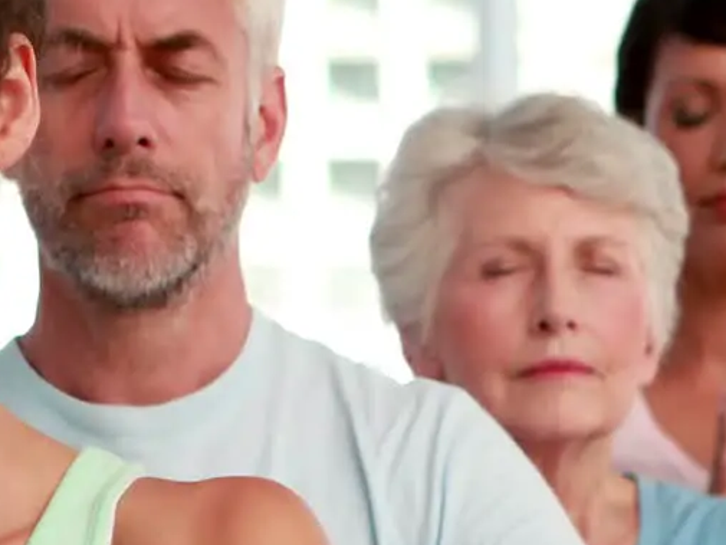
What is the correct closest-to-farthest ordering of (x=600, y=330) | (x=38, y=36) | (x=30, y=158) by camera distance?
(x=38, y=36) → (x=30, y=158) → (x=600, y=330)

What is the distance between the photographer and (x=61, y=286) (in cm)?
377

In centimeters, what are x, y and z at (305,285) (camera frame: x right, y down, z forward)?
(-13, 3, 1183)

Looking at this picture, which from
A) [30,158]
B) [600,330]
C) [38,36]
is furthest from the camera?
[600,330]

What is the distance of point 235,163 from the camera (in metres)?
3.79

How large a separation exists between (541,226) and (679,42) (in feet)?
2.02

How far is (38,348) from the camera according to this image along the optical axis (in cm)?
385

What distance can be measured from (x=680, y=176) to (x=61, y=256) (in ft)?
4.28

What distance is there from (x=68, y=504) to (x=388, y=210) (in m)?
1.86

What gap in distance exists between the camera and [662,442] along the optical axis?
4825 millimetres

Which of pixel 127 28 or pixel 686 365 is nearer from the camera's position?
pixel 127 28

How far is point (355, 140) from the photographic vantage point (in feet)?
38.9

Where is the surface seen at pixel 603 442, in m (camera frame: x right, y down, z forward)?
(0.21, 0.14, 4.40)

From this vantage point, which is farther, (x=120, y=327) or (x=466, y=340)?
(x=466, y=340)

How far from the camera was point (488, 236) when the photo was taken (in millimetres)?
4453

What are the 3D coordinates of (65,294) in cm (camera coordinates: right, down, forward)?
(-22, 2, 377)

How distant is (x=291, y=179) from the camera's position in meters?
11.8

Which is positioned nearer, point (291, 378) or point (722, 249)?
point (291, 378)

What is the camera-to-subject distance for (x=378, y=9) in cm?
1188

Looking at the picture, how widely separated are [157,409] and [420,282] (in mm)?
803

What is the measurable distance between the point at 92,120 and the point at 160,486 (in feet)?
3.08

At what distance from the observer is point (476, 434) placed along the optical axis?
145 inches

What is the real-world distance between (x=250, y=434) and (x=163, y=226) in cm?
16
